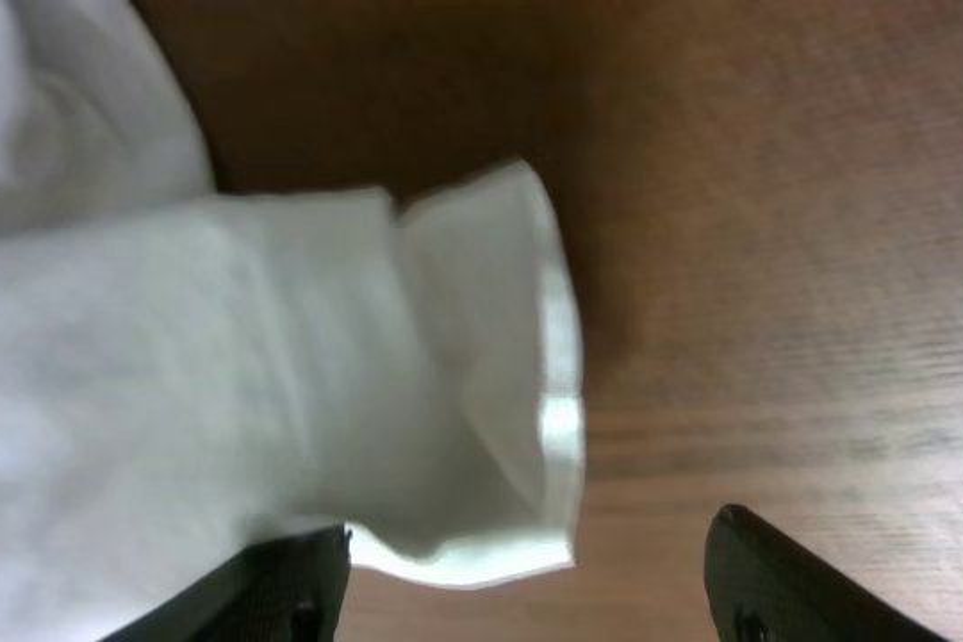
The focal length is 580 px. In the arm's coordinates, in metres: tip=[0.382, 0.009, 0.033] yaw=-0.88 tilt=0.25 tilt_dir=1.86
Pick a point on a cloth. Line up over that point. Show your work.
Cloth: at (164, 293)
Where the gripper would land: (566, 419)
Error right in the picture ≈ -0.094 m
Error up in the picture ≈ 0.026 m
Picture right, in the arm's axes = (cos(yaw), sin(yaw)) = (cos(-0.88), sin(-0.88)) = (0.637, -0.771)
Picture up, in the arm's axes = (-sin(yaw), cos(yaw)) = (0.771, 0.637)
Move = error right × picture right + error up × picture up = -0.094 × (0.637, -0.771) + 0.026 × (0.771, 0.637) = (-0.040, 0.089) m
Target = tip + move = (0.382, 0.009) + (-0.040, 0.089) = (0.342, 0.098) m
Distance to move = √((-0.040)² + 0.089²) = 0.098 m
Lined up already (within 0.02 m)? 0.098 ≥ 0.02, so no
